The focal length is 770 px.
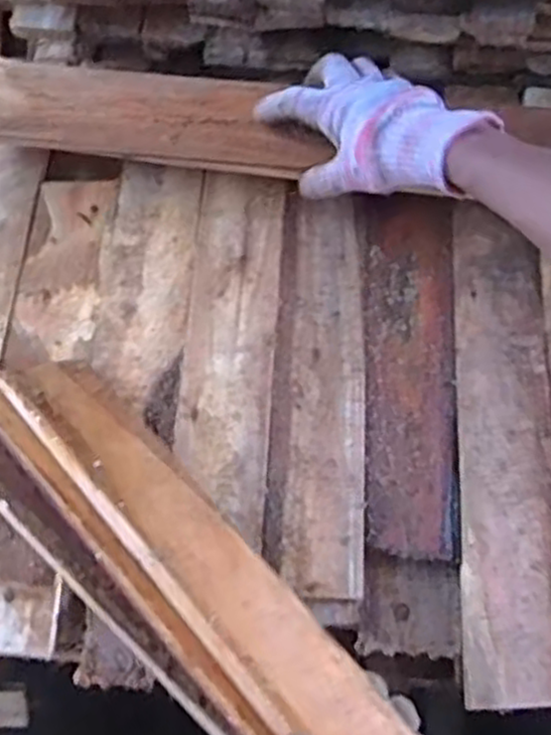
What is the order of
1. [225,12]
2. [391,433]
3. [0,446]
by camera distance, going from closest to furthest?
[0,446]
[391,433]
[225,12]

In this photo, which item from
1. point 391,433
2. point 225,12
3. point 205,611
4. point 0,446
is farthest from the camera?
point 225,12

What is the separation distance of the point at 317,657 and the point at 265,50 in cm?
54.5

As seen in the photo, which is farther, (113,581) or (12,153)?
(12,153)

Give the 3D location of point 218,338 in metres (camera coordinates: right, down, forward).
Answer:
(-0.044, -0.023, 0.605)

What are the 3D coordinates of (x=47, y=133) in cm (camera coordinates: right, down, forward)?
(-18.6, -19.1, 62.0)

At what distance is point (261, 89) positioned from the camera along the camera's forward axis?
2.014ft

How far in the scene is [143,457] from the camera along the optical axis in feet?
1.74

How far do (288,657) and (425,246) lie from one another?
0.34 m

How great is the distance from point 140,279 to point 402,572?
30.4 cm

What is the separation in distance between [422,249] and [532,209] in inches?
7.00

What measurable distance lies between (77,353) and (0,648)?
215 mm

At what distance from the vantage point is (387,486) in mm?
562

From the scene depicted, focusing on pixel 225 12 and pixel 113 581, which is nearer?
pixel 113 581

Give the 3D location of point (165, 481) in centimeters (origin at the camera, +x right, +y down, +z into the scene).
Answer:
(-7.3, 7.6, 51.9)

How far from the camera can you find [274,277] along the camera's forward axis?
0.62m

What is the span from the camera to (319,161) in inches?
23.48

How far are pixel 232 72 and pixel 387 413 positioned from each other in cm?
39.3

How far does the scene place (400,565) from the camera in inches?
21.95

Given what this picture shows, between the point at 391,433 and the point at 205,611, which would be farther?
the point at 391,433

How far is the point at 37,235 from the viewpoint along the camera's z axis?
25.28 inches

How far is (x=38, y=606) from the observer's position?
0.55 metres

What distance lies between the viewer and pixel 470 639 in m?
0.53
